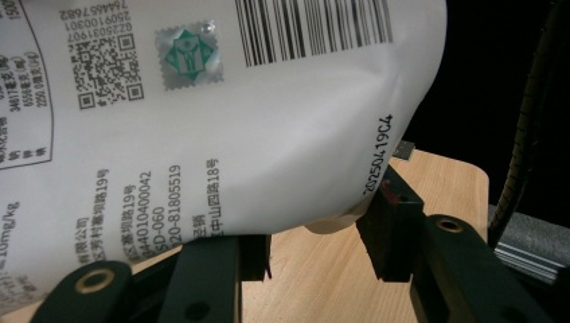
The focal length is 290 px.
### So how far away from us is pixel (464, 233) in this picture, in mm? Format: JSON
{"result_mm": 66}

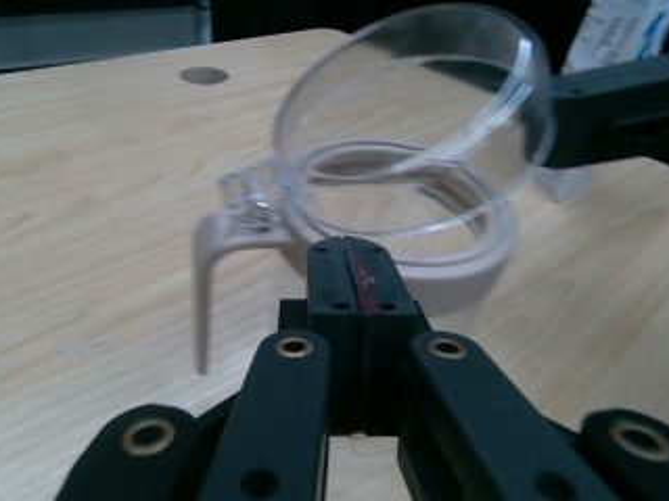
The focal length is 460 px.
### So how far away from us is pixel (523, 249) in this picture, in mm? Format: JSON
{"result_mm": 297}

